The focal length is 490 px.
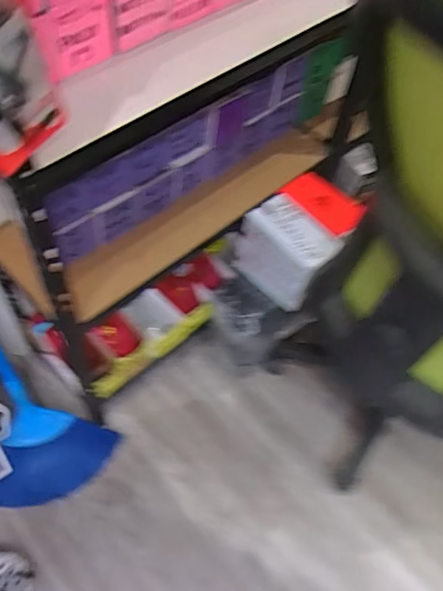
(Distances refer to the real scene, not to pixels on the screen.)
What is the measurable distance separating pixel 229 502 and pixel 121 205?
72.9 centimetres

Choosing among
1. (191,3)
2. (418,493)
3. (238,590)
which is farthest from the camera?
(418,493)

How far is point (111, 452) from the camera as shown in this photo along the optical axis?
1.187 metres

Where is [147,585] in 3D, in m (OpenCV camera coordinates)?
(-0.163, 0.630, 1.053)

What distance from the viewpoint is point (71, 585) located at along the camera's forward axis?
40.53 inches

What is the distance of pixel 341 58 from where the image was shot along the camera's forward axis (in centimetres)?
123.6

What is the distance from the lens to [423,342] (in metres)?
0.760

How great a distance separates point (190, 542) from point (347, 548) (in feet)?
1.126

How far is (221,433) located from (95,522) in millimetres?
368

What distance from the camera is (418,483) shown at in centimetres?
122.7

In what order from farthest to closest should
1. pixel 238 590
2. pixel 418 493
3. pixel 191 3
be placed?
pixel 418 493, pixel 238 590, pixel 191 3

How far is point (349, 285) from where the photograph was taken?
35.75 inches

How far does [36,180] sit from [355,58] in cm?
96.9

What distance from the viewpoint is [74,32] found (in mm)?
620

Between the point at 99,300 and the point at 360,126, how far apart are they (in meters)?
0.734

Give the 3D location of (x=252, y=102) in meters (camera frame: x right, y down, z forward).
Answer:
(0.059, -0.396, 1.035)

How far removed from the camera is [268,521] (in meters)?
1.136

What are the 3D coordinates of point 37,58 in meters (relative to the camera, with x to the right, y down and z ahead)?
(-0.180, -0.229, 0.469)

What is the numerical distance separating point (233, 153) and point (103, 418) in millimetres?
715

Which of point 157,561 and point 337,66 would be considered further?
point 337,66

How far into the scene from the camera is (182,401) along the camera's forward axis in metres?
1.296

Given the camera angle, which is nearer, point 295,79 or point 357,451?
point 295,79

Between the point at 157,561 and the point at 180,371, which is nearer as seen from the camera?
the point at 157,561
